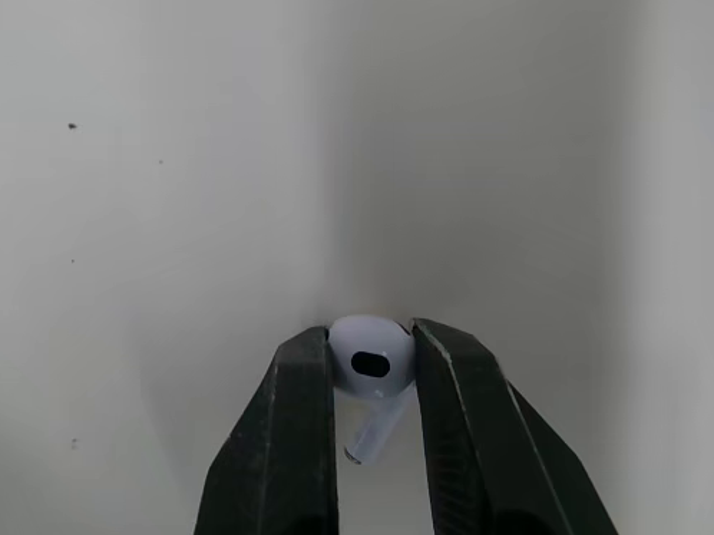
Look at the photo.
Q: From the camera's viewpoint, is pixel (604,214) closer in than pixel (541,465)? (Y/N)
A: N
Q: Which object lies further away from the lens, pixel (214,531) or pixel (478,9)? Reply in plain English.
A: Pixel (478,9) sits farther back.
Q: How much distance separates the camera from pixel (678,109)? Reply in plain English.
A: 9.5 cm or so.
